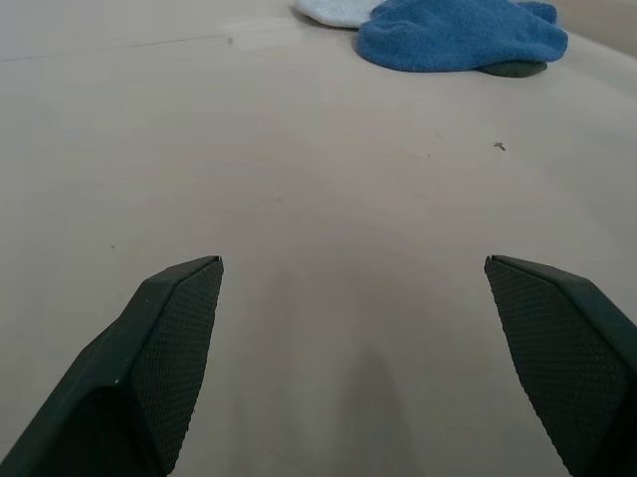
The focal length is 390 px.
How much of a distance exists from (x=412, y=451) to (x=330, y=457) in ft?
0.075

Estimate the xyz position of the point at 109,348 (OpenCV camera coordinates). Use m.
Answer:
(-0.032, 0.017, 0.060)

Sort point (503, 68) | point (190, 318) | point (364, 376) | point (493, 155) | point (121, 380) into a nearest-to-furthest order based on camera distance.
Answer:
point (121, 380), point (190, 318), point (364, 376), point (493, 155), point (503, 68)

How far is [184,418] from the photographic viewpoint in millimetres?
74

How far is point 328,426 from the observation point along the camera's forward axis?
0.113 m

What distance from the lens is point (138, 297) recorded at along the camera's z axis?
0.071 meters

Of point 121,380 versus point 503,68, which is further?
point 503,68

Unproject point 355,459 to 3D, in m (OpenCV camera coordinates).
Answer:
(0.011, 0.061, 0.108)

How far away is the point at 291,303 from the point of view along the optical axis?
13.8cm

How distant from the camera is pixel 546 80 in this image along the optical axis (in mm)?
326

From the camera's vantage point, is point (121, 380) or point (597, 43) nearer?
point (121, 380)

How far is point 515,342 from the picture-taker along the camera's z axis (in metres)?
0.089

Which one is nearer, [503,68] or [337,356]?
[337,356]

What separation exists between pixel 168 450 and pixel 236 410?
0.148 ft

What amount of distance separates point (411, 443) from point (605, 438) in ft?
0.194

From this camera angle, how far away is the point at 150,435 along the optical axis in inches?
2.42

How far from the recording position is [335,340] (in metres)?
0.132

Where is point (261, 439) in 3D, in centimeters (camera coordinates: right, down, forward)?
(-1.5, 5.5, 10.8)

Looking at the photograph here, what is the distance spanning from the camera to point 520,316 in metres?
0.087

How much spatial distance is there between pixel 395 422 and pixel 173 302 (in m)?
0.078

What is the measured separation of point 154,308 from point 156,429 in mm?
20

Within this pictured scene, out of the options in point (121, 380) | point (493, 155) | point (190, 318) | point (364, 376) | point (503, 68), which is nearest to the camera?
point (121, 380)

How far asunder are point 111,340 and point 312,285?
0.089 meters
